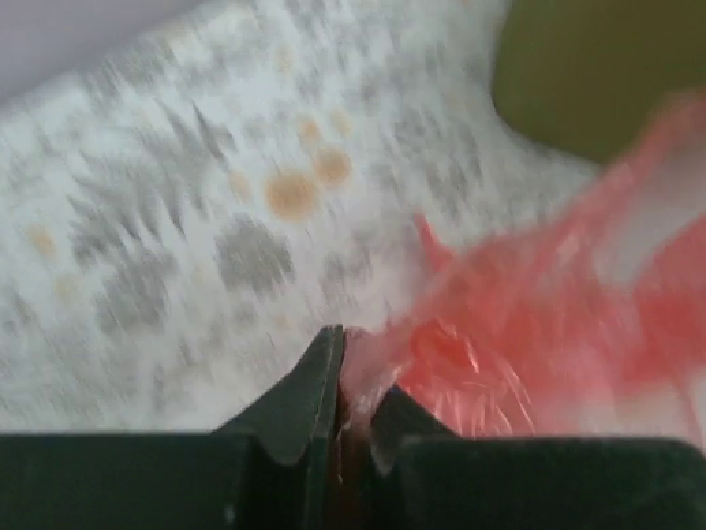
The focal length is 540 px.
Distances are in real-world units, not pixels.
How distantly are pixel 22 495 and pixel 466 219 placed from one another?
1.397 feet

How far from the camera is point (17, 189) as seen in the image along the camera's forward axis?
0.41 metres

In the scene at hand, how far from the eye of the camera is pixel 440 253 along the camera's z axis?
429 mm

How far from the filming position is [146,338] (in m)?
0.39

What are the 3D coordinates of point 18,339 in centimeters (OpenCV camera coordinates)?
(-24.3, 5.4, 38.2)

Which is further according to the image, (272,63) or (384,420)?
(272,63)

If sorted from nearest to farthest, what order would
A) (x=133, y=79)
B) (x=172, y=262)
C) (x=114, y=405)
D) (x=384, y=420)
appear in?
1. (x=384, y=420)
2. (x=114, y=405)
3. (x=172, y=262)
4. (x=133, y=79)

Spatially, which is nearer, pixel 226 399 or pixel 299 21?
pixel 226 399

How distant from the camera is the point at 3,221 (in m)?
0.40

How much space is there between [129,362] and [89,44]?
26.0 centimetres

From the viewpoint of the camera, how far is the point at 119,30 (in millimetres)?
441

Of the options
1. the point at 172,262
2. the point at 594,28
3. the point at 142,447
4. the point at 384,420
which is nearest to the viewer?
the point at 142,447

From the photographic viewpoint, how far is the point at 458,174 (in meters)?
0.45

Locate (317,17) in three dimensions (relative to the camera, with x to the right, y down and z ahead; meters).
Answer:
(-0.031, -0.215, 0.468)

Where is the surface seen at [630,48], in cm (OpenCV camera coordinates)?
(16.7, -13.1, 32.4)

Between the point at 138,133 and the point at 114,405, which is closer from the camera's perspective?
the point at 114,405

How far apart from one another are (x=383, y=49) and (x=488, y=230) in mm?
181

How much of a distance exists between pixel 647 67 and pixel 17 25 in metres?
0.43

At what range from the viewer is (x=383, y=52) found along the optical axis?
1.532ft

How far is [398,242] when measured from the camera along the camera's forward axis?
42.8 cm

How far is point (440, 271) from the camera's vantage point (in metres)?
0.42

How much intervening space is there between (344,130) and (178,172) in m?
0.14

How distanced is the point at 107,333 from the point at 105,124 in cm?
16.7
